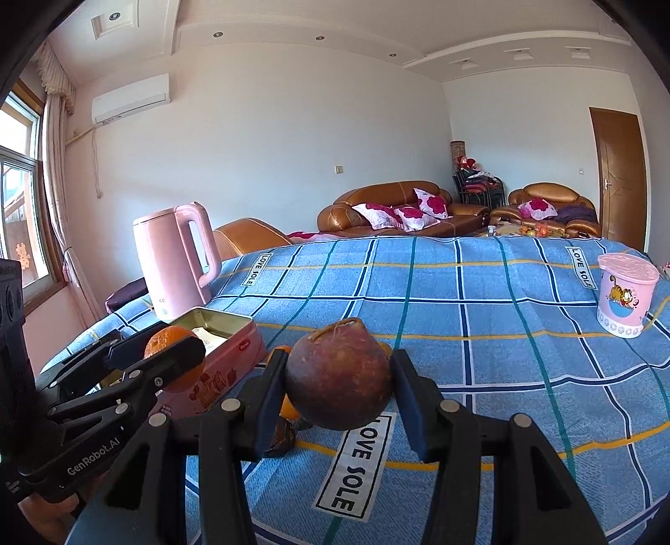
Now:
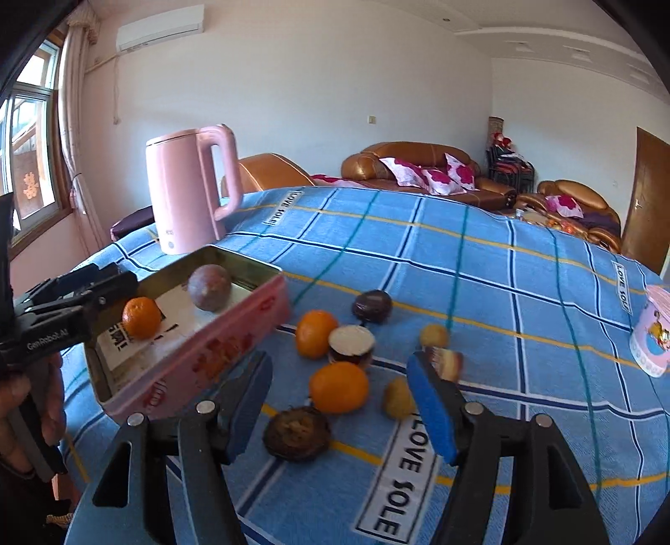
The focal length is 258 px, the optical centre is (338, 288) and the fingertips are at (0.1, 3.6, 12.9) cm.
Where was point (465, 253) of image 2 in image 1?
[415, 280]
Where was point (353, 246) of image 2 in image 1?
[316, 293]
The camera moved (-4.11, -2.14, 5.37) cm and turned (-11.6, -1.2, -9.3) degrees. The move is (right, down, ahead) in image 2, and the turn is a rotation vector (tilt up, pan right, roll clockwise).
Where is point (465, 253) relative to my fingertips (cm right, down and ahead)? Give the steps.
Match in image 1: (415, 280)
Lens distortion: too large to triangulate
Estimated depth: about 31.6 cm
Right of the camera: about 17.3 cm
Down from the camera: about -4.7 cm
Offset = (right, down, depth) - fingertips = (17.3, -4.7, 31.6) - (0.1, 3.6, 12.9) = (17.2, -8.3, 18.7) cm
Between the fingers? no
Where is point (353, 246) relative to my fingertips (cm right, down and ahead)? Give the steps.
Match in image 1: (316, 293)
Lens distortion: small
Corrected for the turn = (316, 293) rotated by (11.6, 1.2, 9.3) degrees = (325, 237)
Disparity in x = 325 - 353 = -28 px
Pixels from centre = 325 - 338 = -13 px
Depth = (focal length * move right - pixels from centre * move ahead) / disparity = (258 * (-4.11) - (-13) * 5.37) / (-28) = (-1060.38 - (-69.81)) / (-28) = -990.57 / (-28) = 35.4 cm
Right of the camera = (x - centre x) * depth / focal length = (353 - 338) * 35.4 / 258 = 2.1 cm
Down from the camera = (y - centre y) * depth / focal length = (246 - 288) * 35.4 / 258 = -5.8 cm
Offset = (right, down, depth) - fingertips = (2.1, -5.8, 35.4) - (0.1, 3.6, 12.9) = (2.0, -9.4, 22.5) cm
Between the fingers? no
